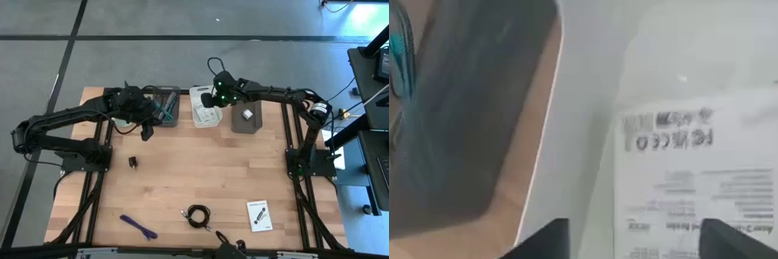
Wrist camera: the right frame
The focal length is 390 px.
lateral correction for the white printed card at pixel 666,211:
right
gripper advance to level with the white printed card at pixel 666,211 (centimetres):
6.7
